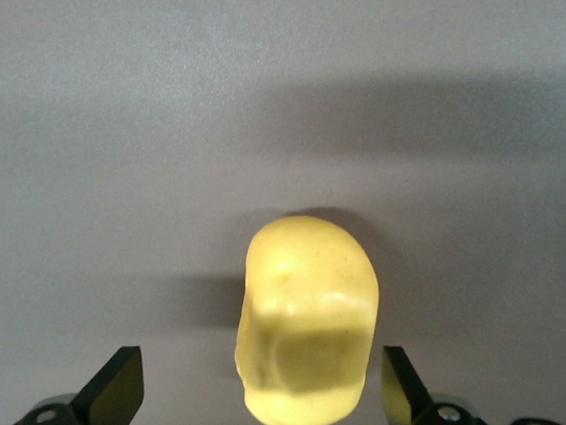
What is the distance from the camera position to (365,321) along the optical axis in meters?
0.146

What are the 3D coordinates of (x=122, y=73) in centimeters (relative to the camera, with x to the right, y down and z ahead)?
(-6.6, -5.7, 16.9)

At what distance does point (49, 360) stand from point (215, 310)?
99mm

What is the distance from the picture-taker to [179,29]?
0.530 feet

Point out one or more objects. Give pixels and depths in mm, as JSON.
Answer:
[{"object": "yellow oblong potato", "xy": [306, 320], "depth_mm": 142}]

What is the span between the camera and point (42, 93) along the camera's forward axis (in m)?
0.175

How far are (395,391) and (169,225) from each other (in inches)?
4.60

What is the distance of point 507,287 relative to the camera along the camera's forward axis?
17.5cm

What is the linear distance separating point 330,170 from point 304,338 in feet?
0.226

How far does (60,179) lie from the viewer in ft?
0.607

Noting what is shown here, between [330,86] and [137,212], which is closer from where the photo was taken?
[330,86]

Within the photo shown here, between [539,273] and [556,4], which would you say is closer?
[556,4]

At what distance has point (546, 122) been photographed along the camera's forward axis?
0.156 meters

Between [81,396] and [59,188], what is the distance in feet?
0.343

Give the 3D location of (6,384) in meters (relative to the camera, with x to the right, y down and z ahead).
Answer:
(-0.152, 0.095, 0.222)

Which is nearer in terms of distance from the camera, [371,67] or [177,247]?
[371,67]

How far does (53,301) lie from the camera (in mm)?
203

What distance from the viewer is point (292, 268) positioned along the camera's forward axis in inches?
5.72
